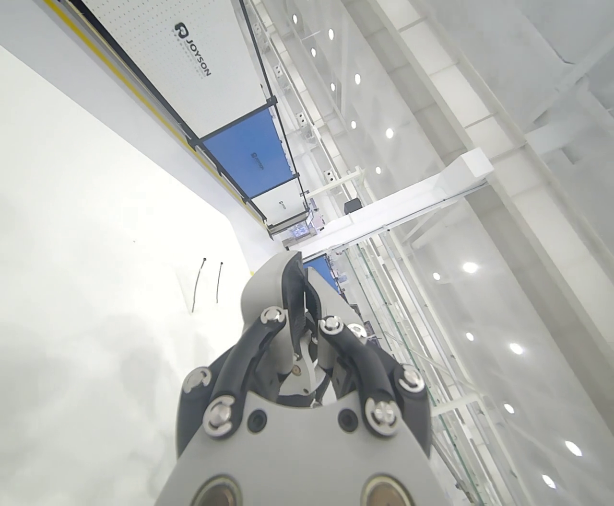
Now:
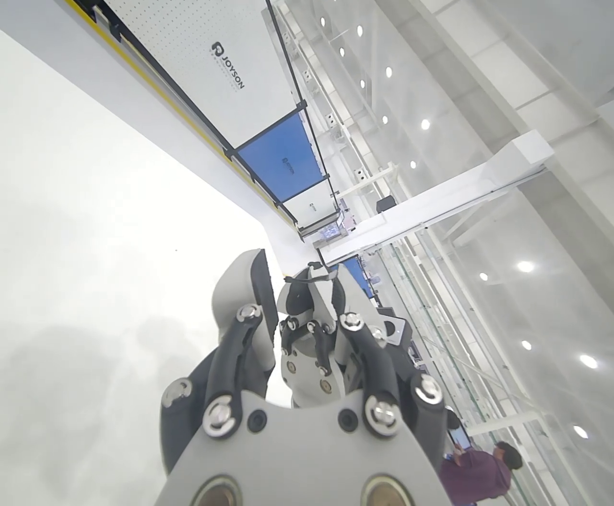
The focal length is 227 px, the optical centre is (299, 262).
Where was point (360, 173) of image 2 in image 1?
[329, 174]
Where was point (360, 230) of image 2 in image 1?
[328, 230]
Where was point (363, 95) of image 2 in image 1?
[333, 98]
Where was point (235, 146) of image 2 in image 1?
[200, 136]
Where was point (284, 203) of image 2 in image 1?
[252, 199]
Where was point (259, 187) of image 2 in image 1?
[226, 180]
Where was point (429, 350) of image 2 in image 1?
[390, 344]
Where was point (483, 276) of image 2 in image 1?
[436, 275]
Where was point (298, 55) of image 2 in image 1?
[269, 49]
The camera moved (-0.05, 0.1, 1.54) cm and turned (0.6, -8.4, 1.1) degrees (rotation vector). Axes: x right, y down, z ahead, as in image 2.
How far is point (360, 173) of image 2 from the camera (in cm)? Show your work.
Match in image 1: (329, 174)
Lens distortion: small
Corrected for the turn = (329, 174) rotated by (-0.6, 8.4, -1.1) degrees = (362, 173)
Parallax in x = 362 - 360 = 2 px, too small to triangulate
Depth ~ 684.4 cm
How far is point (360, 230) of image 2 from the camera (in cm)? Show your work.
Match in image 1: (328, 230)
Lens distortion: small
Corrected for the turn = (328, 230) rotated by (-0.6, 8.4, -1.1) degrees = (362, 231)
Parallax in x = 362 - 360 = 2 px, too small to triangulate
Depth ~ 641.8 cm
